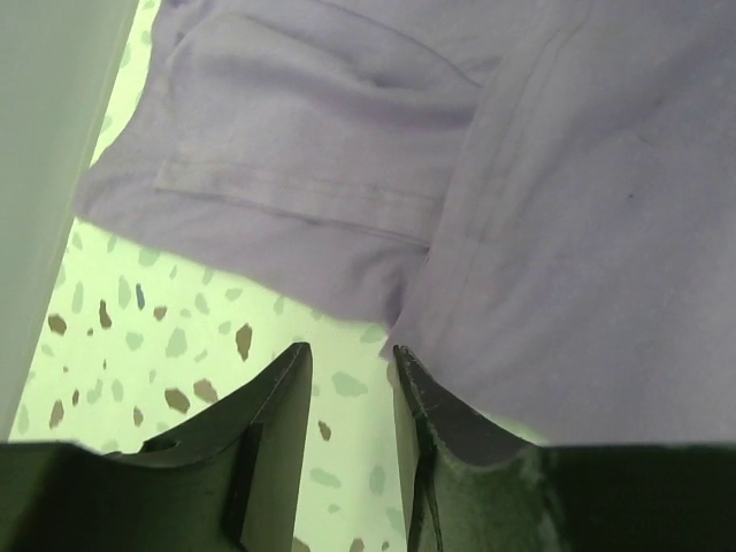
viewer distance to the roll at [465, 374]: not in view
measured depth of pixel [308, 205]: 9.3 in
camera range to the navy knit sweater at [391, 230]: not visible
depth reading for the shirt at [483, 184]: 8.1 in
